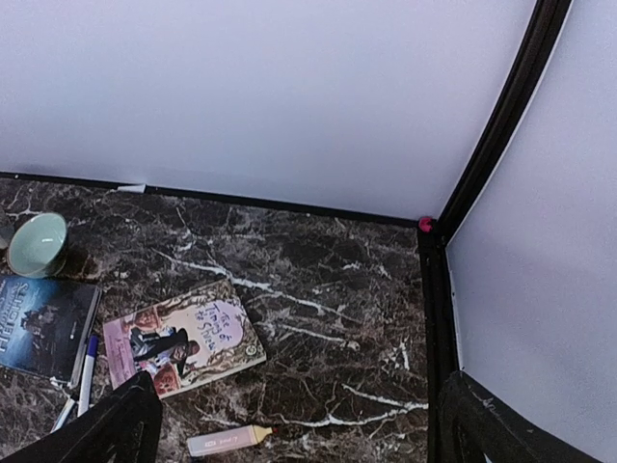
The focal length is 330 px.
Need the closer of the surface at <411, 222> and the surface at <47, 326> to the camera. surface at <47, 326>
At what distance from the camera does the surface at <295, 357> appear (millimeters)? 398
Based on this photo, what's the distance between the surface at <116, 177> and the surface at <117, 23> (millimeters)? 320
